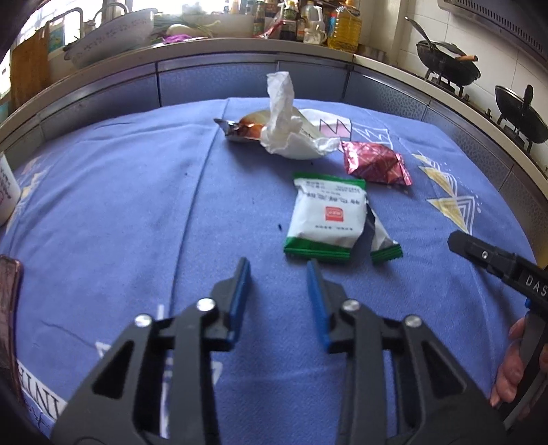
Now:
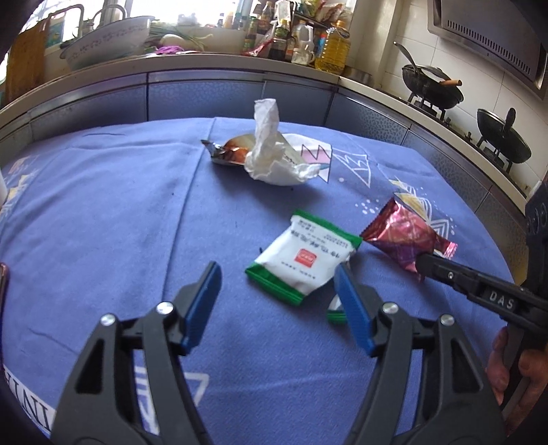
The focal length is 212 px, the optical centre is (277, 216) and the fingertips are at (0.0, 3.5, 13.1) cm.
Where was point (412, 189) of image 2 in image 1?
[436, 164]
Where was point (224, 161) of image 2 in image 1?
[239, 138]
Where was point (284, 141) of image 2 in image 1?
[301, 116]
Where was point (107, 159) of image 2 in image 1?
[118, 147]
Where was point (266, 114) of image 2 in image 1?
[279, 87]
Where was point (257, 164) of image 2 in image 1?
[273, 138]
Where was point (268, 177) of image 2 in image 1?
[285, 150]
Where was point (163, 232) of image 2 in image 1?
[176, 213]
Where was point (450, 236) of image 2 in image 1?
[476, 214]
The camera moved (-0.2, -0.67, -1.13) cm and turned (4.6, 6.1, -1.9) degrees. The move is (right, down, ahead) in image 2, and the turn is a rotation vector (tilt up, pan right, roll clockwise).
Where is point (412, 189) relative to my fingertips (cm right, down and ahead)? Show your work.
In image 1: (436, 164)
Lens distortion: too large to triangulate
Estimated depth ≈ 27.4 cm
Right of the camera ≈ 20.8 cm
Down from the camera ≈ -4.2 cm
Offset = (right, down, depth) - fingertips = (20.8, -4.2, 27.4) - (0.0, 3.5, 13.1) = (20.8, -7.7, 14.3) cm
Would closing now pinch that exact spot? no
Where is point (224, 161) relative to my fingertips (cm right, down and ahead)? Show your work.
In image 1: (239, 138)
Lens distortion: small
Corrected for the turn = (239, 138) rotated by (-4.6, -6.1, 1.9) degrees = (219, 154)
Parallax in y = 154 - 161 = -7 px, too small to triangulate
Estimated depth ≈ 20.7 cm
Right of the camera ≈ -5.5 cm
Down from the camera ≈ -5.6 cm
Offset = (right, down, depth) - fingertips = (-5.5, -5.6, 20.7) - (0.0, 3.5, 13.1) = (-5.5, -9.1, 7.6) cm
Would closing now pinch that exact spot? no
